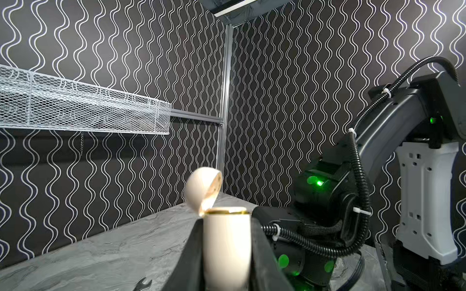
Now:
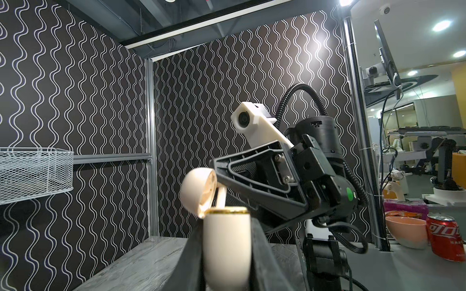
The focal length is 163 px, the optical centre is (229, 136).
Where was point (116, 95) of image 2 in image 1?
[201, 60]
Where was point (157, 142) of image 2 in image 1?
[229, 108]
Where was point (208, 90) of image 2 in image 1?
[289, 56]
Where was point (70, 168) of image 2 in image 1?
[168, 117]
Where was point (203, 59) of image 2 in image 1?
[288, 19]
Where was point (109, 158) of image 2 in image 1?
[192, 116]
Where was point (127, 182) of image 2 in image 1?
[202, 140]
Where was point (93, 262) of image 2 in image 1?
[176, 195]
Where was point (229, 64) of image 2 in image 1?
[321, 23]
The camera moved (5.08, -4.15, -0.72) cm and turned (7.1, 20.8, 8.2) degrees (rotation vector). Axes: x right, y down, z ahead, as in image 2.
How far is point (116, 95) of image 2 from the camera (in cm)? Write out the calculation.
In image 1: (201, 60)
Lens distortion: small, but non-square pixels can throw off triangulation
Depth ≈ 79.1 cm
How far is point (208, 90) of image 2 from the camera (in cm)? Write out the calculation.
In image 1: (289, 56)
Lens distortion: small, but non-square pixels can throw off triangulation
Depth ≈ 86.1 cm
